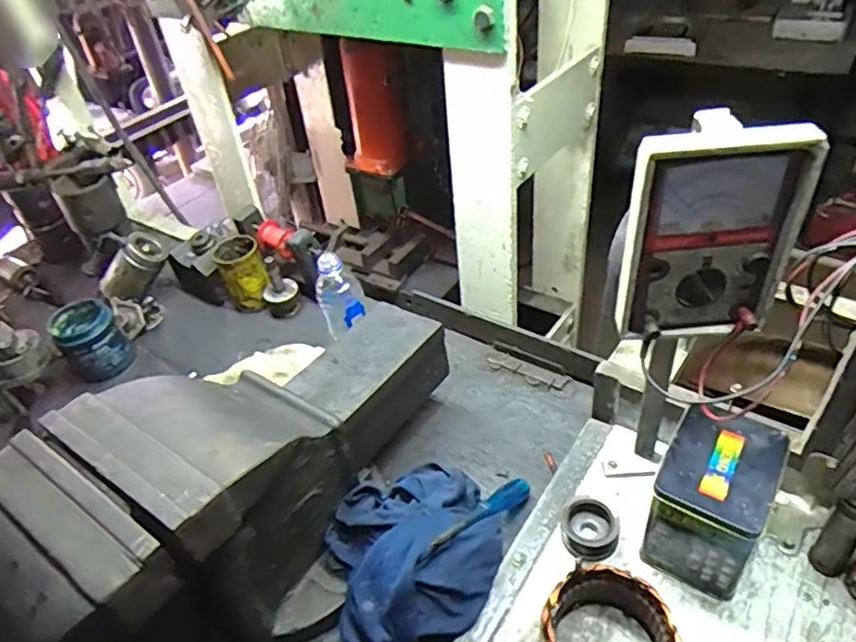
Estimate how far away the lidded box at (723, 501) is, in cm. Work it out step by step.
Opposite edges: (746, 417), (681, 581)
Physical size ≈ 17.5 cm
Size in the image = √((746 − 681)² + (581 − 417)²) = 176 px
Focal length ≈ 600 px
Distance = focal length × physical size ÷ size in the image = 600 × 17.5 ÷ 176 = 59.7 cm
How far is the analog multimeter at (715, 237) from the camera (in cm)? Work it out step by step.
Opposite edges: (718, 107), (718, 329)
Physical size ≈ 17.8 cm
Size in the image = 329 − 107 = 222 px
Distance = focal length × physical size ÷ size in the image = 600 × 17.8 ÷ 222 = 48.1 cm
